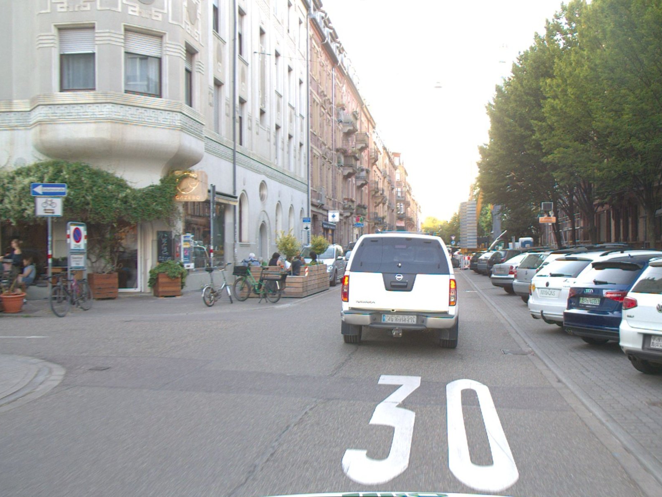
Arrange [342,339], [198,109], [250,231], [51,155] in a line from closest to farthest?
[342,339] < [51,155] < [198,109] < [250,231]

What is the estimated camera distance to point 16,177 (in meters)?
18.5

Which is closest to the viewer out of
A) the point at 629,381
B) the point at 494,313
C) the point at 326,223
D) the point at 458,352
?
the point at 629,381

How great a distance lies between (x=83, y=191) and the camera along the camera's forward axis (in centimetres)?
1783

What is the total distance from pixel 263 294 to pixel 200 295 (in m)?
2.60

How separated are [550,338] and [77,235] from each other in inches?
462

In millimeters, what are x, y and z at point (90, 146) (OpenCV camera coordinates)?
(-6564, -2652, 18554)

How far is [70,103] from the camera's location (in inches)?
729

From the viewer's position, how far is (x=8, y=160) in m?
19.6

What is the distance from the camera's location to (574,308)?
10512 mm

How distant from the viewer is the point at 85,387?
23.7ft

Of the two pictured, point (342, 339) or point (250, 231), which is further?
point (250, 231)

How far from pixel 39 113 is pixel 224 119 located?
330 inches

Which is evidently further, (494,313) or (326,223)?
(326,223)

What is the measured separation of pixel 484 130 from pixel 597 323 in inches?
1309

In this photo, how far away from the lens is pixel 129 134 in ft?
61.2

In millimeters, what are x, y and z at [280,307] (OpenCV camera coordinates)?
(-1242, 1382, 16504)

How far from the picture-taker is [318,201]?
44.2m

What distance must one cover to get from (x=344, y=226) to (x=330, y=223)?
31.2 feet

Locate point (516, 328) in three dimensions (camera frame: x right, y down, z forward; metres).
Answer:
(3.69, 1.52, 13.17)

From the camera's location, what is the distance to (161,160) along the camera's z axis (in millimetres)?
19657

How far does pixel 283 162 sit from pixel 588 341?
85.8 feet

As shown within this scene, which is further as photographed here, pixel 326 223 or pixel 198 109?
pixel 326 223
